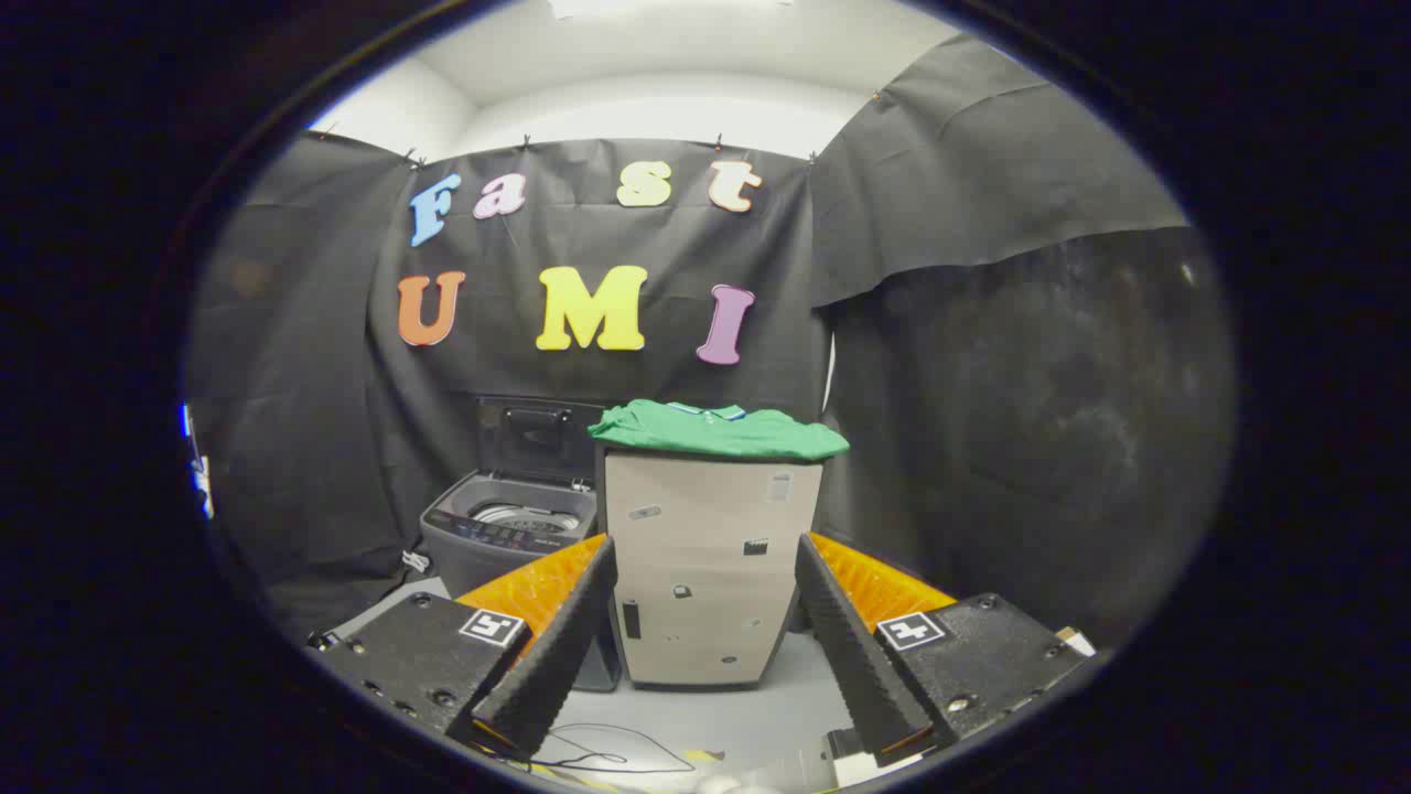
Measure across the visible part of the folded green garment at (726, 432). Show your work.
Actual size: about 41.8 cm
Edges: (599, 423), (846, 441)
Size in the image = sqrt((846 - 599)^2 + (441 - 423)^2) = 248 px
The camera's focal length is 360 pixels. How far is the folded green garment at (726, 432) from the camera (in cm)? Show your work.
Distance = focal length * actual size / size in the image = 360 * 41.8 / 248 = 60.7 cm
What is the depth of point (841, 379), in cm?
108.8
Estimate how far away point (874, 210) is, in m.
0.774
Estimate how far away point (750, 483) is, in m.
0.553
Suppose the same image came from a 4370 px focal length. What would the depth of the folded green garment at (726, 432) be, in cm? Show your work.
Distance = focal length * actual size / size in the image = 4370 * 41.8 / 248 = 736.6 cm
